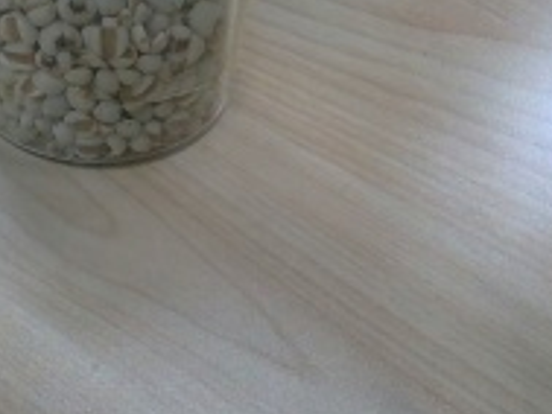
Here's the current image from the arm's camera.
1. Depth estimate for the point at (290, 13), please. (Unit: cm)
19.3 centimeters
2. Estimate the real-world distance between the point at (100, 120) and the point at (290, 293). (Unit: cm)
5.5 centimeters
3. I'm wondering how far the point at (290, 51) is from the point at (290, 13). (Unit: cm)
1.7 centimeters
